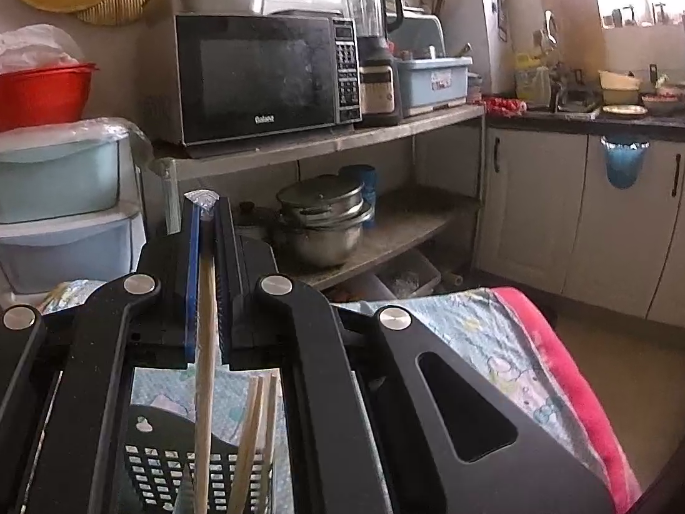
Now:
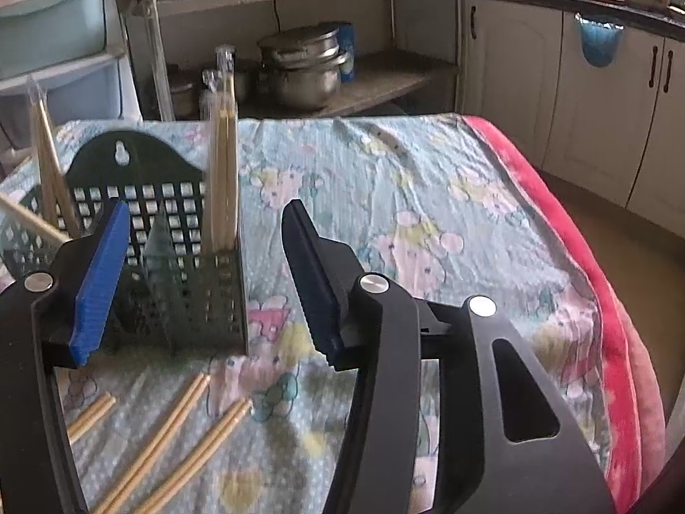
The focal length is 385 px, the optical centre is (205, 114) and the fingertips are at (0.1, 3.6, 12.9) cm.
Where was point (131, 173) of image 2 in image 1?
[154, 440]
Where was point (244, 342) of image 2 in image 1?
out of view
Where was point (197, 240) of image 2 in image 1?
[224, 508]
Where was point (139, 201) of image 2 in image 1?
[161, 461]
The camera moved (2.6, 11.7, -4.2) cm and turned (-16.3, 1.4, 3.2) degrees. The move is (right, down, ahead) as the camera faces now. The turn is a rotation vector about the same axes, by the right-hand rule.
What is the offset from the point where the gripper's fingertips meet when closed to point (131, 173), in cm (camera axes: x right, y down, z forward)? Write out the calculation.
Match in image 1: (154, 440)
Lens distortion: too large to triangulate
Estimated depth ≈ 28.8 cm
Right of the camera = (x - centre x) * depth / focal length = (131 - 205) * 28.8 / 385 = -5.5 cm
Down from the camera = (y - centre y) * depth / focal length = (173 - 114) * 28.8 / 385 = 4.4 cm
From the fingertips = (right, down, depth) - fingertips = (-5.5, 4.4, 28.8) - (0.1, 3.6, 12.9) = (-5.6, 0.8, 15.9) cm
If I closed now, would that point be between the fingertips? no
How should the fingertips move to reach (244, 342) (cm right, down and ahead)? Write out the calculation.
Match in image 1: out of view, so can't triangulate
Estimated depth ≈ 24.9 cm
Right of the camera ≈ 2.9 cm
Down from the camera ≈ 17.0 cm
From the fingertips = (right, down, depth) - fingertips = (2.9, 17.0, 24.9) - (0.1, 3.6, 12.9) = (2.8, 13.4, 12.0) cm
If I closed now, would that point be between the fingertips? no
